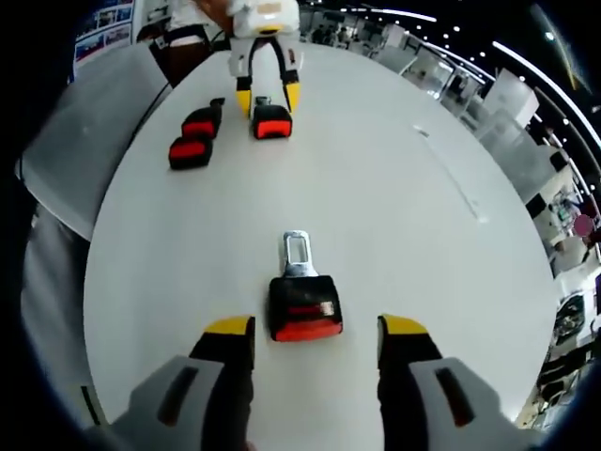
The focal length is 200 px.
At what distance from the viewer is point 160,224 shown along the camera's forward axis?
0.522ft

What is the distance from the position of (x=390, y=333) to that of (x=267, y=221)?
0.141 metres

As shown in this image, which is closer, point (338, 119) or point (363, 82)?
point (338, 119)

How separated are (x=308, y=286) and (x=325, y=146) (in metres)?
0.205

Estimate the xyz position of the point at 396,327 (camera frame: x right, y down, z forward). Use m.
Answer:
(0.045, 0.049, 0.083)

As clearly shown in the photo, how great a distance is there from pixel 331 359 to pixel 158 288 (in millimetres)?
157

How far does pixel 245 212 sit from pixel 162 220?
90 mm

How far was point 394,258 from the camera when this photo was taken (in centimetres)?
18.7

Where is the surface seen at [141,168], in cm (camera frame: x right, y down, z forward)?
(-22.4, -8.1, 18.8)

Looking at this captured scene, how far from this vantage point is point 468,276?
7.61 inches

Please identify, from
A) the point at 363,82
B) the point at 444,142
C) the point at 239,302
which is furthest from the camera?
the point at 363,82

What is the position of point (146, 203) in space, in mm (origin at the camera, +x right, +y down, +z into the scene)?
(-179, -28, 167)

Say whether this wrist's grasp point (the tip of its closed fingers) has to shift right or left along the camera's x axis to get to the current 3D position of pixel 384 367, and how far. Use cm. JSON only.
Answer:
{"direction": "right", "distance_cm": 3.3}

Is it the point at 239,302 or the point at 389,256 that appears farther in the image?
the point at 389,256

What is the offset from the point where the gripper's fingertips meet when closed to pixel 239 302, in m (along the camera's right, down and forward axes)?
(-0.057, -0.004, 0.017)

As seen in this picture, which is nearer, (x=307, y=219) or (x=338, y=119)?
(x=307, y=219)

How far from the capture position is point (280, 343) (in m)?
0.131

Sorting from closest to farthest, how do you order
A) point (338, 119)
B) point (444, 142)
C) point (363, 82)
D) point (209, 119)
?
1. point (209, 119)
2. point (338, 119)
3. point (444, 142)
4. point (363, 82)

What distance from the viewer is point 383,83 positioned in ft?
1.961

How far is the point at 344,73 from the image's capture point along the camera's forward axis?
54.5 cm

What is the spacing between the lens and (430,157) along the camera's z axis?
322 millimetres

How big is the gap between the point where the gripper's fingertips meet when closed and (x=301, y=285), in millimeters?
26

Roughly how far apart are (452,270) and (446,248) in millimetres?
30

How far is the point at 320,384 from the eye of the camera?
0.118 m

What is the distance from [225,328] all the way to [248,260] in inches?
3.20

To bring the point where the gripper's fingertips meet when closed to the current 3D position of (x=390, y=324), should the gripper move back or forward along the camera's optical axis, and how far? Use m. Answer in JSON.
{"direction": "back", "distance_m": 0.039}

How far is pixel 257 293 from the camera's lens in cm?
14.8
